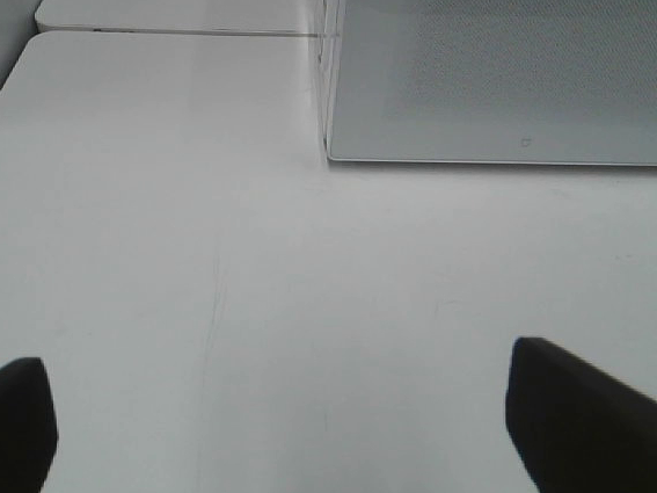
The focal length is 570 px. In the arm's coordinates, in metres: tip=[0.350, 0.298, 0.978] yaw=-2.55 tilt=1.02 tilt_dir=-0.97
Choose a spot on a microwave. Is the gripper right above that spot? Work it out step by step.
Microwave: pixel (488, 79)
Going straight down, the gripper lands: below the image
Gap right in the image ≈ 0.169 m
Gap up in the image ≈ 0.348 m
Image right, in the arm's axes = (cos(yaw), sin(yaw)) = (cos(-2.55), sin(-2.55)) = (-0.830, -0.558)
Image up, in the arm's axes = (-sin(yaw), cos(yaw)) = (0.558, -0.830)
Move = gap right × image right + gap up × image up = 0.169 × (-0.830, -0.558) + 0.348 × (0.558, -0.830) = (0.054, -0.383) m
Target = tip + move = (0.350, 0.298) + (0.054, -0.383) = (0.404, -0.085) m
Distance to move = √(0.054² + (-0.383)²) = 0.387 m
Lined up (within 0.02 m)? 0.387 ≥ 0.02, so no
